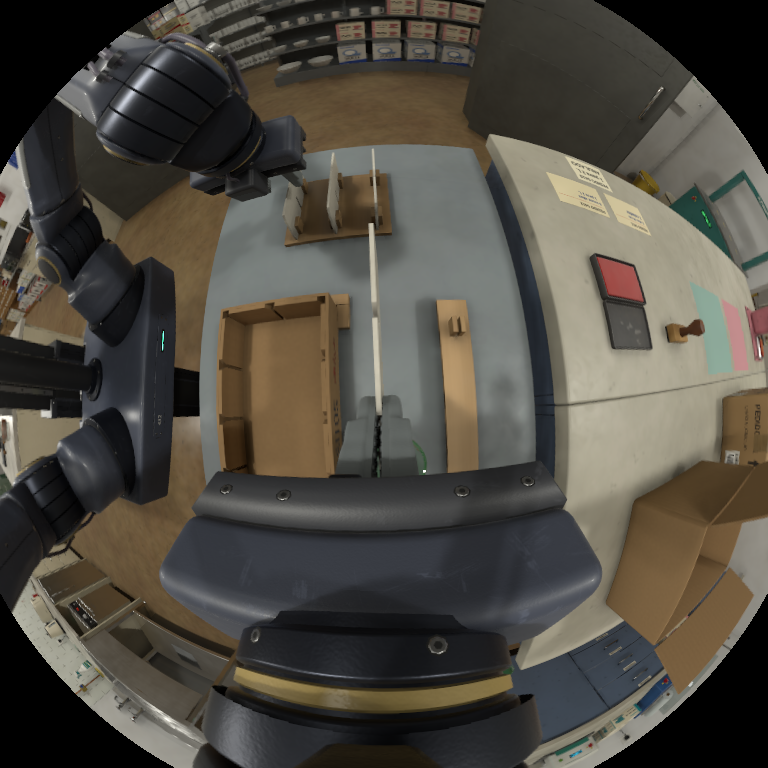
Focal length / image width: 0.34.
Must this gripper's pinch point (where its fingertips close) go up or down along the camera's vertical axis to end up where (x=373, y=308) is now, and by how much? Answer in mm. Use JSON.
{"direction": "up", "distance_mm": 61}

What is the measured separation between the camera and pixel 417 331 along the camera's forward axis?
0.326 m

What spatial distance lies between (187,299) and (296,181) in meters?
1.513

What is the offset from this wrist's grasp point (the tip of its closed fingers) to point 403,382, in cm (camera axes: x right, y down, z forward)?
(2.6, -1.8, 15.8)

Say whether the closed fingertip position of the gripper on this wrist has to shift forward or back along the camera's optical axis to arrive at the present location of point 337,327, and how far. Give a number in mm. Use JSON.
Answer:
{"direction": "forward", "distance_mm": 154}

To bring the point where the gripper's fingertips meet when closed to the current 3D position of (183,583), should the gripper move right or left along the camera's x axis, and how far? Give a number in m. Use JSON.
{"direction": "left", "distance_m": 0.044}

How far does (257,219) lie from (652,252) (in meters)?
0.758

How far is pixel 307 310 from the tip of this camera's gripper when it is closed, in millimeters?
198

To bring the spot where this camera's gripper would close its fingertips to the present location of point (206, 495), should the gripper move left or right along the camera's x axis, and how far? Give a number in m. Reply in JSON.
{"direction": "left", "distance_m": 0.054}

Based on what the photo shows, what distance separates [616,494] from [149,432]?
728 millimetres

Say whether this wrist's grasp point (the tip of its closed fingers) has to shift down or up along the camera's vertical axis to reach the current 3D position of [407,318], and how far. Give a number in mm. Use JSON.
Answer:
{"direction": "up", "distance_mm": 99}

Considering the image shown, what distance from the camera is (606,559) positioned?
240 millimetres

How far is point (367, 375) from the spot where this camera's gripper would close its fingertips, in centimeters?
16.3

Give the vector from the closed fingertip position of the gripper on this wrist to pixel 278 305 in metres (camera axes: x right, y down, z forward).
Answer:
(-0.119, -0.106, 0.115)

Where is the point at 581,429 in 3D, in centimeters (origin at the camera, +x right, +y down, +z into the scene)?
(24.6, 5.7, 26.1)

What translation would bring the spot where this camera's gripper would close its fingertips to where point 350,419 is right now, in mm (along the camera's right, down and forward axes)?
(-39, 27, 156)

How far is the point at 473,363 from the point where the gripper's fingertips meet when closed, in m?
0.193

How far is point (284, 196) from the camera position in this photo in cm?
35.3

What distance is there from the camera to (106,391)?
0.981ft

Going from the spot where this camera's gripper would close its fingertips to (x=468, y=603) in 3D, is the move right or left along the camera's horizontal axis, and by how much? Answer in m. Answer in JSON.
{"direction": "right", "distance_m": 0.018}
